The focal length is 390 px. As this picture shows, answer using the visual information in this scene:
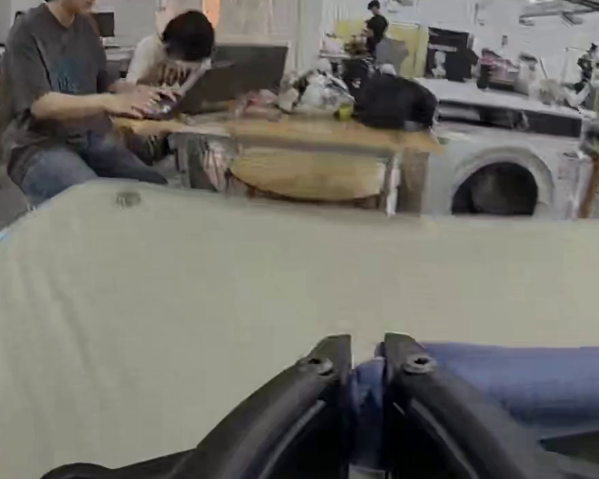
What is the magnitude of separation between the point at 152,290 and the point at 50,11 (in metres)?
1.133

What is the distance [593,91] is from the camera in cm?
458.0

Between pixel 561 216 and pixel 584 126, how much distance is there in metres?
0.362

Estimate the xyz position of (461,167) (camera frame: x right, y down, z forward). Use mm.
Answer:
(548, -235, 1228)

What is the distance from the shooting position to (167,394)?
46.6 cm

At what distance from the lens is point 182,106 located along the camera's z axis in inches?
42.64

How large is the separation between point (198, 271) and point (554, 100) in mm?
1379

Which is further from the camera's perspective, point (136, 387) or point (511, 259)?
point (511, 259)

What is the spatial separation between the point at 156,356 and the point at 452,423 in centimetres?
52.2

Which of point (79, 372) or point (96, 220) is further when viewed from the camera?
point (96, 220)

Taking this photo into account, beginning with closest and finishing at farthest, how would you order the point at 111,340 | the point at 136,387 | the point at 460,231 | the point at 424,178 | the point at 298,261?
the point at 136,387, the point at 111,340, the point at 298,261, the point at 460,231, the point at 424,178

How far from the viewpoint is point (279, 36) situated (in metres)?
5.407

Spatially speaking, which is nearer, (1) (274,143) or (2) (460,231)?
(2) (460,231)

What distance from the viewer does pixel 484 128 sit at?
1146 millimetres

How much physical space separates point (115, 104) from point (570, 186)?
1.627m

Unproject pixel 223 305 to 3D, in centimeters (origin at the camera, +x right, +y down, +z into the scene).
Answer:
(-12.5, 11.0, 63.6)

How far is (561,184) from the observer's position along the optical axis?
1.210 meters

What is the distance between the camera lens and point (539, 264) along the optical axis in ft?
2.503

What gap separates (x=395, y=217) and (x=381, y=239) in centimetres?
13.8

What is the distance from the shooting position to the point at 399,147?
3.342 ft

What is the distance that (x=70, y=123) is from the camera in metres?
1.150

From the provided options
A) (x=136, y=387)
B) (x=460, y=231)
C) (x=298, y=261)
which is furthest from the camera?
(x=460, y=231)

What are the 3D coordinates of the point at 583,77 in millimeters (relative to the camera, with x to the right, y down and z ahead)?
(4600, -2506, 4772)
